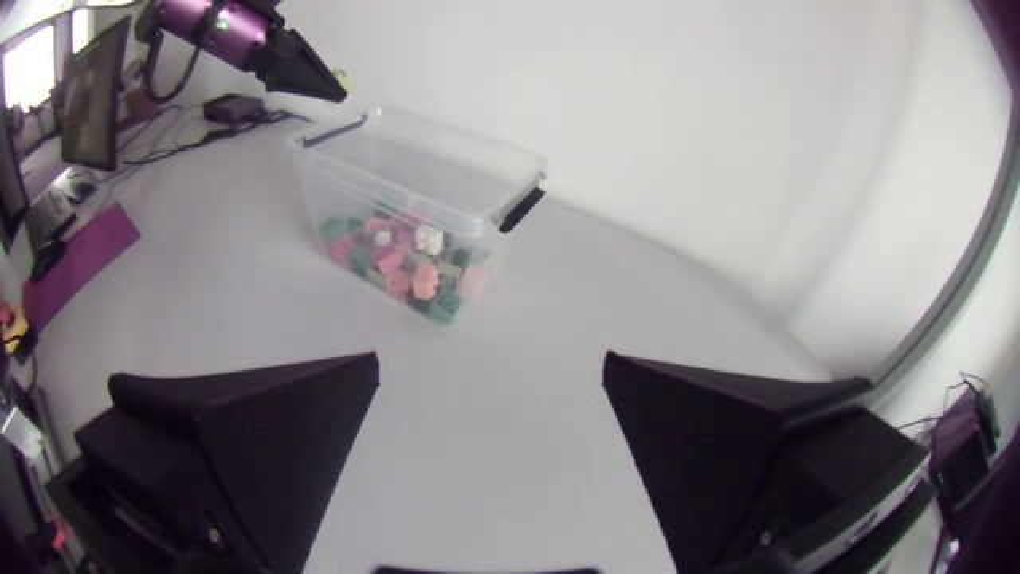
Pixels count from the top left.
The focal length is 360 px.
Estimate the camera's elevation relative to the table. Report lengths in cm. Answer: 34.2 centimeters
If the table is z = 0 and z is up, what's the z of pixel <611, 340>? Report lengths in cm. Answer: 0.0 centimeters
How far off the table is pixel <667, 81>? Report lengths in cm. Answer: 30.0 centimeters
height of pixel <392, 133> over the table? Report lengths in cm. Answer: 14.3 centimeters
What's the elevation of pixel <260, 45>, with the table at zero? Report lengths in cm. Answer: 31.1 centimeters
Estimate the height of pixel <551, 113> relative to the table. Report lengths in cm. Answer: 16.7 centimeters
